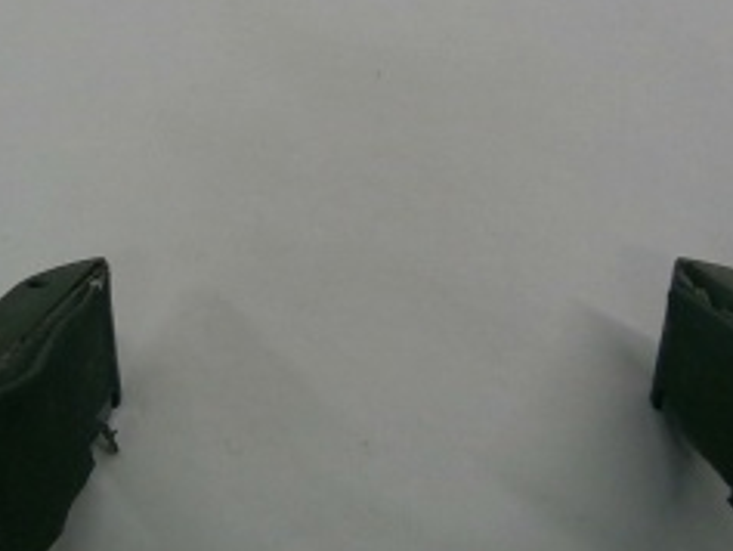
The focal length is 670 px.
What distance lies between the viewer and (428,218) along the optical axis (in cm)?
11.7

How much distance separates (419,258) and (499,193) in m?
0.020

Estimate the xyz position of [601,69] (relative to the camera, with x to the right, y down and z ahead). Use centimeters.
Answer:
(4.7, -4.1, 13.5)

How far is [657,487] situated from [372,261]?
0.177ft

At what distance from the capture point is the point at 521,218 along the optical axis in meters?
0.118

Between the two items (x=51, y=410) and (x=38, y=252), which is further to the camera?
(x=38, y=252)

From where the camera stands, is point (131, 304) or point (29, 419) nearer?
point (29, 419)

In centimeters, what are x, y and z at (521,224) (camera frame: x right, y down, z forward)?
(2.7, -0.9, 11.8)

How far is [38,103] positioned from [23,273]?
36 mm

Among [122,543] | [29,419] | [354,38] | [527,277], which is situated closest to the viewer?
[29,419]

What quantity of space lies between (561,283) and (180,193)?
0.219 ft

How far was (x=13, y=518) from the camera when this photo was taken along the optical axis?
62 mm

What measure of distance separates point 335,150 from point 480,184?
2.7 cm

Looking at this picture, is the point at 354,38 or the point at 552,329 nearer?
the point at 552,329

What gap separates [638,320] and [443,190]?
0.127 ft

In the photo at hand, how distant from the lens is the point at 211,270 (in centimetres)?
11.0

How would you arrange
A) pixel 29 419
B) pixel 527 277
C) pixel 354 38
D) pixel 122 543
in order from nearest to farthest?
pixel 29 419
pixel 122 543
pixel 527 277
pixel 354 38

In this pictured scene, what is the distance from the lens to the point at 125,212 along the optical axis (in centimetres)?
11.4

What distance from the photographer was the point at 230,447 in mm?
98

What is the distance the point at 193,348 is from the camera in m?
0.104

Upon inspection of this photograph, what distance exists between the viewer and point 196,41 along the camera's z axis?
0.133m

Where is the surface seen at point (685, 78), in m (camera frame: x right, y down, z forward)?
(0.063, -0.039, 0.135)

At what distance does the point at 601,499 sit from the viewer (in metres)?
0.098
